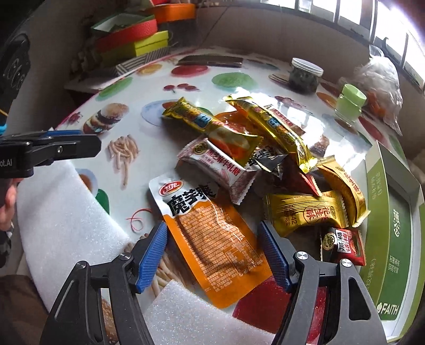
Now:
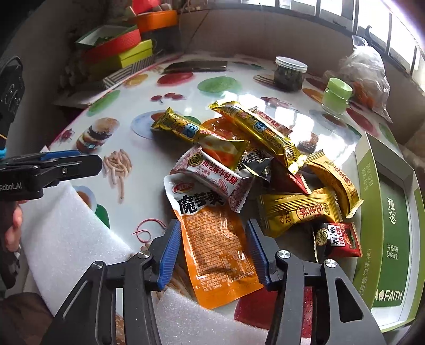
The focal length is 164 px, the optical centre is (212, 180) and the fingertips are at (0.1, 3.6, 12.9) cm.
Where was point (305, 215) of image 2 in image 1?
[312, 218]
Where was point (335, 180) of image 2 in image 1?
[345, 186]
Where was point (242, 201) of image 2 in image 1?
[244, 194]
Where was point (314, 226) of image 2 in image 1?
[322, 229]
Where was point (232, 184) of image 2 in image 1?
[235, 175]
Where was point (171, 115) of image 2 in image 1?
[184, 103]
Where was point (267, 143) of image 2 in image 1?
[280, 140]
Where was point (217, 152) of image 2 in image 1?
[228, 144]
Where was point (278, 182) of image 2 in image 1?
[290, 181]
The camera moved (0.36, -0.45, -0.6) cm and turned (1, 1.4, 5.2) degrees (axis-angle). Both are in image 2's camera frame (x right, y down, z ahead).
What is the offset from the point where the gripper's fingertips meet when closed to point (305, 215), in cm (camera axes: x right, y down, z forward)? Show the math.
Match in image 1: (312, 218)
Lens distortion: too large to triangulate
Depth ≈ 11.1 cm
Right of the camera ≈ 7.4 cm
Down from the camera ≈ 2.7 cm
Offset = (right, down, depth) − fingertips = (7.4, 2.7, 11.1) − (0.1, 3.6, 12.9) = (7.3, -0.9, -1.8) cm
Between the fingers? no
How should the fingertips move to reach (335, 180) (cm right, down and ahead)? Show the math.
Match in image 1: (345, 186)
Lens distortion: too large to triangulate
Depth ≈ 12.9 cm
Right of the camera ≈ 12.3 cm
Down from the camera ≈ -0.1 cm
Offset = (right, down, depth) − fingertips = (12.3, -0.1, 12.9) − (0.1, 3.6, 12.9) = (12.2, -3.7, 0.0) cm
Between the fingers? no
